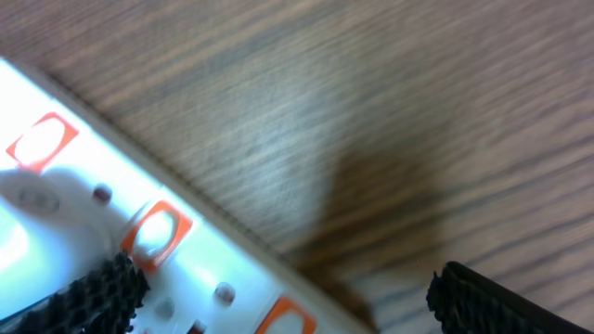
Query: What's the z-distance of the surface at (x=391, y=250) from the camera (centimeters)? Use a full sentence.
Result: The surface at (x=391, y=250) has a depth from the camera of 11.4 cm.
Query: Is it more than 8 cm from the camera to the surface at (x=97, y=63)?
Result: Yep.
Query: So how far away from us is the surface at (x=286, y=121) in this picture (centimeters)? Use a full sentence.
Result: From where the picture was taken, the surface at (x=286, y=121) is about 11.8 cm away.
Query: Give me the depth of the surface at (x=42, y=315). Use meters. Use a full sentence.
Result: The distance between the lens and the surface at (x=42, y=315) is 0.061 m.
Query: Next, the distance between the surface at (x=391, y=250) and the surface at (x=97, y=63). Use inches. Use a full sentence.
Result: The direct distance between the surface at (x=391, y=250) and the surface at (x=97, y=63) works out to 5.6 in.
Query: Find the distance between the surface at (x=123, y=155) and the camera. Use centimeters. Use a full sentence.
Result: The camera is separated from the surface at (x=123, y=155) by 10.8 cm.
